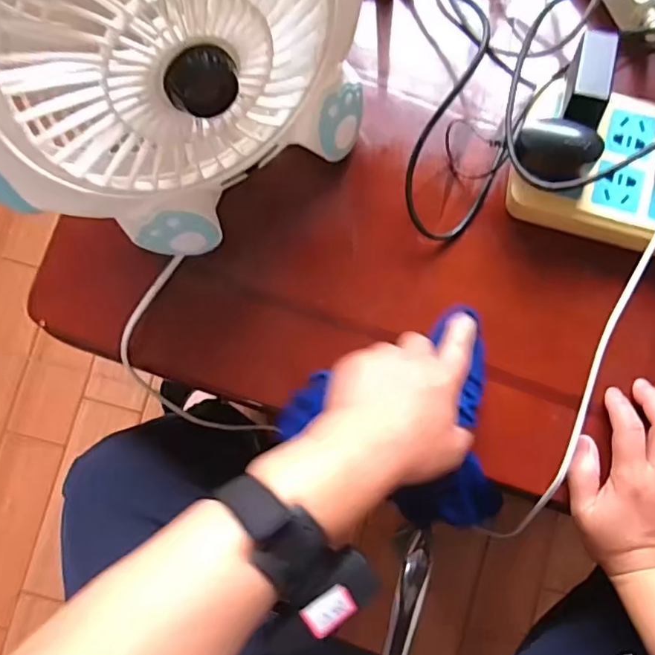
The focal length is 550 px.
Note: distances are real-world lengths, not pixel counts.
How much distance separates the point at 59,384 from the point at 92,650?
0.85 metres

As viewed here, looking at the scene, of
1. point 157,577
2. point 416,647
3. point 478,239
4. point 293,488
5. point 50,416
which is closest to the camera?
point 157,577

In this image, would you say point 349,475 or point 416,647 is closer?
point 349,475

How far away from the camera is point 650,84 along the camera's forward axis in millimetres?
418

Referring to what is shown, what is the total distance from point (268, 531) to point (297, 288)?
22.4 cm

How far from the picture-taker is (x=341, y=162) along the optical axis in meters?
0.46

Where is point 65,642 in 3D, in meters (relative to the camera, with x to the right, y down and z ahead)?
(-0.103, 0.130, 0.240)

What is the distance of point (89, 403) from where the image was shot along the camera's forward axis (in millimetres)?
999

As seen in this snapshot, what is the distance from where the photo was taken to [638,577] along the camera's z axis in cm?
33.9

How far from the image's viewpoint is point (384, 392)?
335 mm

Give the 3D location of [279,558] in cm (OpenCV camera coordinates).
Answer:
(-2.0, 11.4, 26.9)

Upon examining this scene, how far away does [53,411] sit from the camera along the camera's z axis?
3.329ft

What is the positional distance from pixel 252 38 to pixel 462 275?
0.698 feet

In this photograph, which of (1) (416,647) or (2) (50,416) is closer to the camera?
(1) (416,647)

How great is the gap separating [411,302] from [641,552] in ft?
0.82

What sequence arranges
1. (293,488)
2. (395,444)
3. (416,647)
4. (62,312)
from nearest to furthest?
(293,488) → (395,444) → (62,312) → (416,647)

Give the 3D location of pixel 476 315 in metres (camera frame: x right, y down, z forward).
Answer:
(0.119, -0.009, 0.414)

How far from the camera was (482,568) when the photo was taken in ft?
2.78

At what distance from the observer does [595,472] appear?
36.8 centimetres

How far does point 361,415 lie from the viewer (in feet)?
1.06

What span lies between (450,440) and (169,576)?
17.7 cm

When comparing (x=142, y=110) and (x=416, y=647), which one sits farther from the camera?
(x=416, y=647)

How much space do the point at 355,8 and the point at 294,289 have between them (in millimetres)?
196
